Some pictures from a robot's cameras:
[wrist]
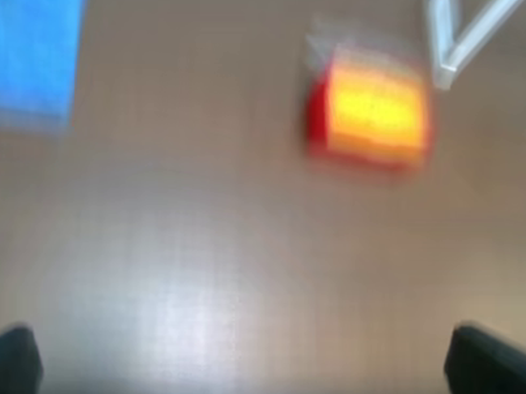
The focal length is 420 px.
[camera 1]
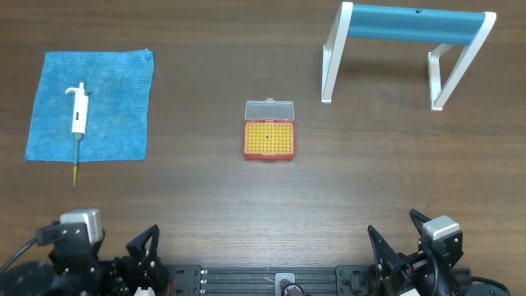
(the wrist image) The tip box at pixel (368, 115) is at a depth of 440 mm.
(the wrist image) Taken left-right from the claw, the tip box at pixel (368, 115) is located 118 mm to the right.
